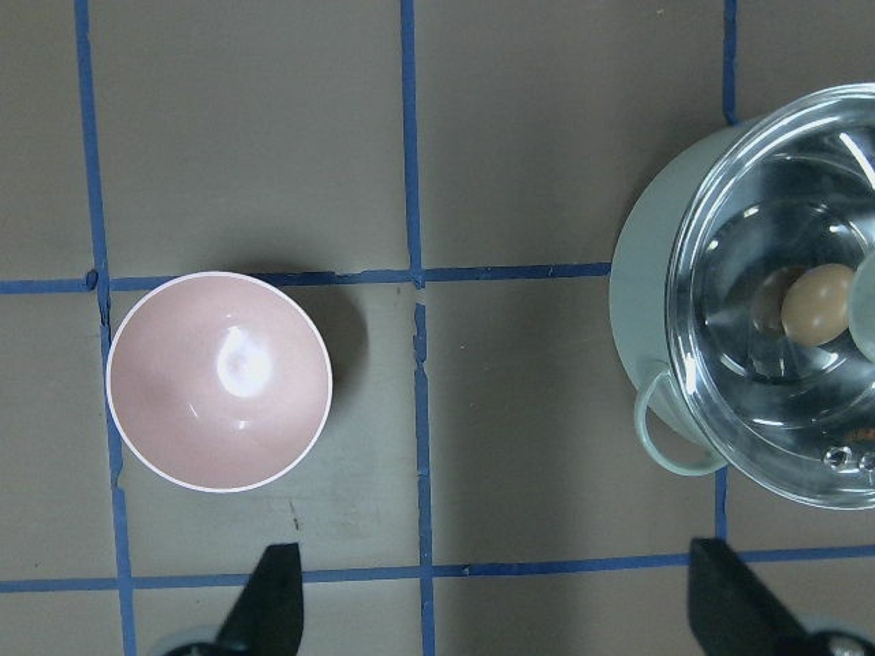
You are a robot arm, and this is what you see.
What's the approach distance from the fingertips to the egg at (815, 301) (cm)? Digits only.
26.4
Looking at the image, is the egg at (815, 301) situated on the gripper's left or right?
right
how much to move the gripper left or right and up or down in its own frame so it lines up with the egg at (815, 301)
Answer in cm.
23.6 right, then 4.9 up
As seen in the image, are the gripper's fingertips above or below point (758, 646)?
above
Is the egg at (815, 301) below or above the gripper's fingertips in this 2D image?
above
